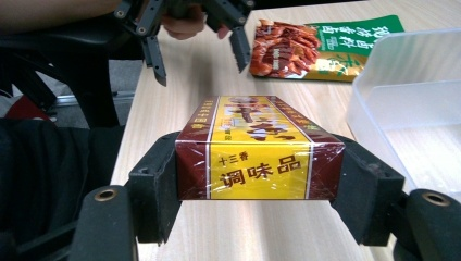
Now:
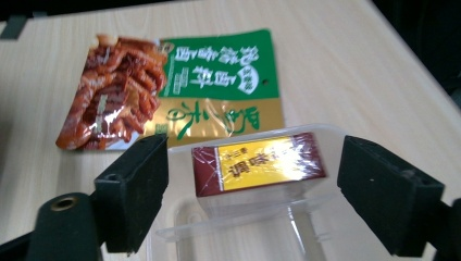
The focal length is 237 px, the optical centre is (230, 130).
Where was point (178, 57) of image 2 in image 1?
[325, 31]
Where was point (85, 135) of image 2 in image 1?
[267, 69]
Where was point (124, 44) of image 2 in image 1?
[279, 25]
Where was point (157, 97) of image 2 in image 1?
[317, 50]
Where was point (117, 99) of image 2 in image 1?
[287, 51]
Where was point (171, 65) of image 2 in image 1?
[321, 35]
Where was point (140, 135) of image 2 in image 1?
[307, 72]
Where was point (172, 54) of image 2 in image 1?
[320, 29]
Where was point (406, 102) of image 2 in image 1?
out of view
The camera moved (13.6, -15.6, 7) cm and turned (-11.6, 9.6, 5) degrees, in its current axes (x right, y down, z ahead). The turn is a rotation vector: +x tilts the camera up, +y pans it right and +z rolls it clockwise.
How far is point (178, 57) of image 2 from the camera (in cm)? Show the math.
Same point in image 1: (325, 31)
Lens distortion: small
With the camera's turn undone = (325, 31) rotated by (11.6, -9.6, -5) degrees = (278, -31)
Disparity in x = 278 - 178 = 100 px
Pixels from centre = 278 - 230 = 48 px
Depth = (focal length * move right - pixels from centre * move ahead) / disparity = (237 * 13.6 - 48 * 7) / 100 = (3223.2 - 336) / 100 = 2887.2 / 100 = 28.9 cm
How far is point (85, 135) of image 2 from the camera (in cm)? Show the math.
Same point in image 1: (267, 69)
Lens distortion: small
With the camera's turn undone = (267, 69) rotated by (11.6, -9.6, -5) degrees = (220, 14)
Disparity in x = 220 - 85 = 135 px
Pixels from centre = 220 - 230 = -10 px
Depth = (focal length * move right - pixels from centre * move ahead) / disparity = (237 * 13.6 - (-10) * 7) / 135 = (3223.2 - (-70)) / 135 = 3293.2 / 135 = 24.4 cm
